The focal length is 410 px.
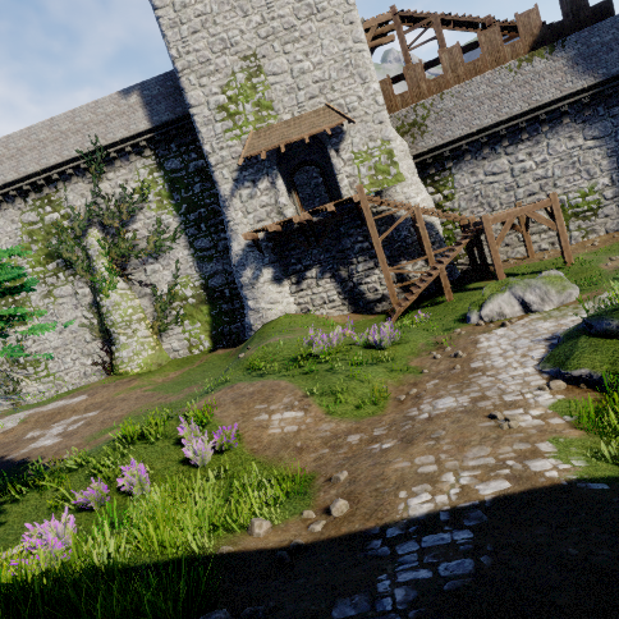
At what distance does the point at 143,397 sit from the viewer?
21.2m

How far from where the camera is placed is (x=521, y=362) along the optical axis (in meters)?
9.85

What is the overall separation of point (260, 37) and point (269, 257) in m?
11.1

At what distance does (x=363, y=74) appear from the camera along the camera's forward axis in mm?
20796

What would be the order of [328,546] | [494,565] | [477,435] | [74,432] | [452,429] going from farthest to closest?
[74,432], [452,429], [477,435], [328,546], [494,565]

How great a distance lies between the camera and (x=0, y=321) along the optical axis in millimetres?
9262

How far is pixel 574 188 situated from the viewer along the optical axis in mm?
20851

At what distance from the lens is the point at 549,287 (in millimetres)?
13621

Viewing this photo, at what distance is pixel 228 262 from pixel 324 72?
12069mm

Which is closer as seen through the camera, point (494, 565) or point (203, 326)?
point (494, 565)

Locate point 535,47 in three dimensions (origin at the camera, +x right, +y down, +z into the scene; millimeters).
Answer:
(11605, -13401, 20311)

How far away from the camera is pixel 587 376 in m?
7.61

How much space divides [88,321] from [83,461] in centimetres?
1916

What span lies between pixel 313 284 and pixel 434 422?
15.5 meters

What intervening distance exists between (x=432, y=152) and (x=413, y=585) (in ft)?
75.7

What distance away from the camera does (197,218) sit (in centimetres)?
2606

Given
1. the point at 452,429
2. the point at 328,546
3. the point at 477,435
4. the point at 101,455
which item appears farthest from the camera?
the point at 101,455

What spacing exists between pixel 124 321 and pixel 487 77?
25.2 meters

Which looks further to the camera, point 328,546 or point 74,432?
point 74,432

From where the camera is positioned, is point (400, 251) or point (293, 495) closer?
point (293, 495)

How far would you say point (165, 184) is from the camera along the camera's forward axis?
2599 cm

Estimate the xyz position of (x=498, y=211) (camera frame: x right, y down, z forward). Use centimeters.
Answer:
(1070, -552, 2246)

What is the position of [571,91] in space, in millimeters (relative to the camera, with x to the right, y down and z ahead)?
(13065, -10864, 19597)
